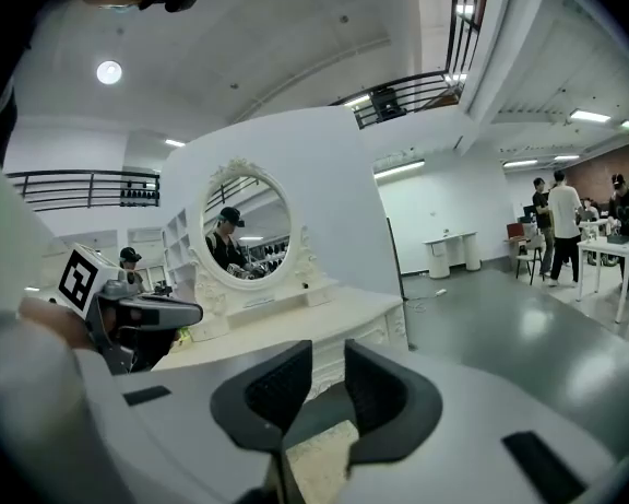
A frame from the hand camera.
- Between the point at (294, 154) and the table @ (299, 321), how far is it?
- Around 1.14m.
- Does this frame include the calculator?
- No
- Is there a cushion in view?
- No
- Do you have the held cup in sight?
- No
